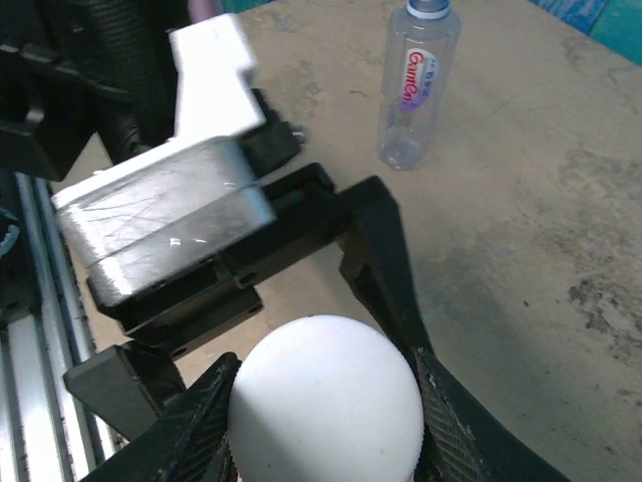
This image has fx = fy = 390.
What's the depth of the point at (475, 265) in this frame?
0.364 meters
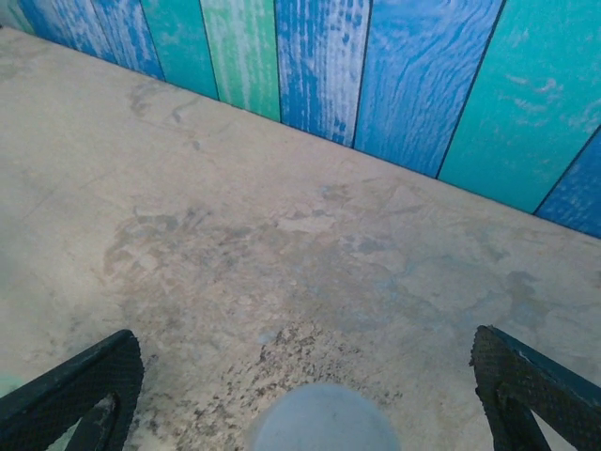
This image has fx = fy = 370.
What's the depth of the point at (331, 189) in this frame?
0.355 meters
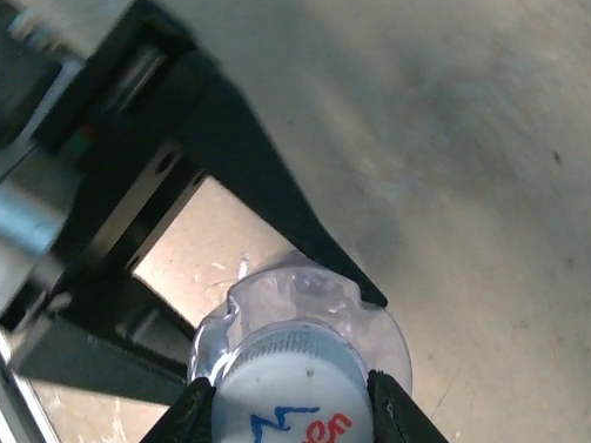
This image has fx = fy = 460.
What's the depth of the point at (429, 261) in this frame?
0.259 meters
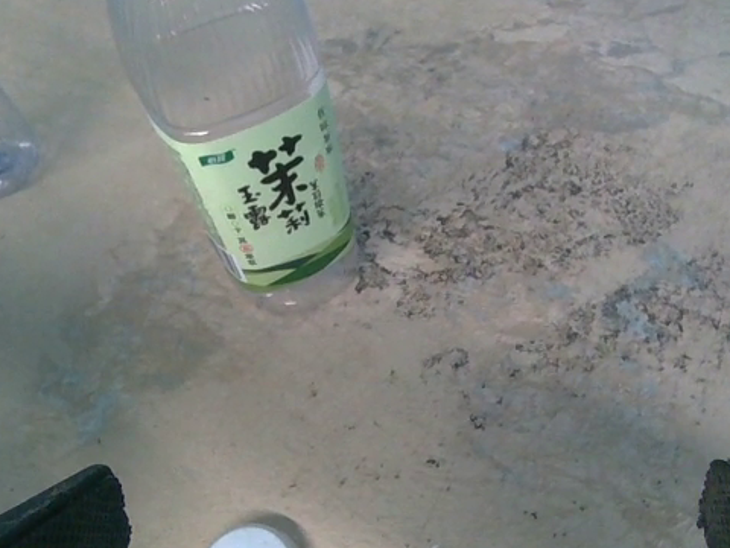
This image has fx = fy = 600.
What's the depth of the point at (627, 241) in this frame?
0.295 meters
